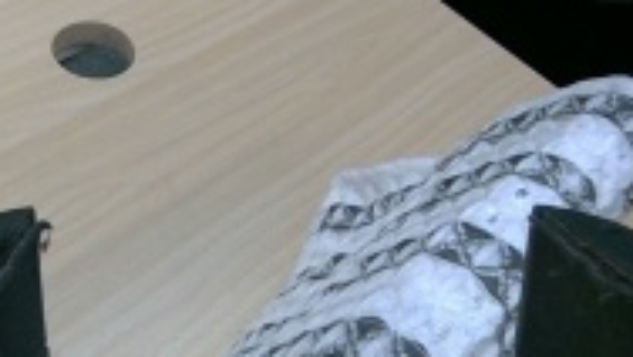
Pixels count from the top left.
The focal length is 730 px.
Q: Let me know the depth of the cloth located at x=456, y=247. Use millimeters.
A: 152
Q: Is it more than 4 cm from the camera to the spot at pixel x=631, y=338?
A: Yes
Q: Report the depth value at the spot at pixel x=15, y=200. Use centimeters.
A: 34.7
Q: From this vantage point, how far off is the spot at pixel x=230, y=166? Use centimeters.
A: 40.3
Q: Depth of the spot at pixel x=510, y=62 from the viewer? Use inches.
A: 21.2
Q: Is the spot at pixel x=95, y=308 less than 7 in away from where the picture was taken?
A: No
